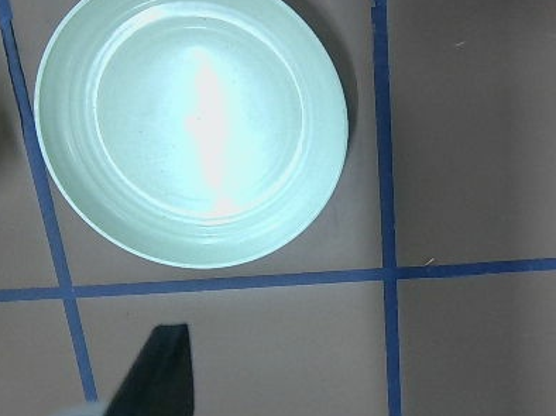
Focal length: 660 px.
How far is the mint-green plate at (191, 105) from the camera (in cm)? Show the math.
True size ≈ 19.6 cm
Opposite edges: (48, 45), (333, 188)
Size in pixels = sqrt((333 - 48)^2 + (188 - 45)^2) = 319 px
Depth = focal length * true size / size in pixels = 660 * 19.6 / 319 = 40.6 cm
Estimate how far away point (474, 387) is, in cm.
51.6
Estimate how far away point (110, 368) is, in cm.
51.1
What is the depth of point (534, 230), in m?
0.469
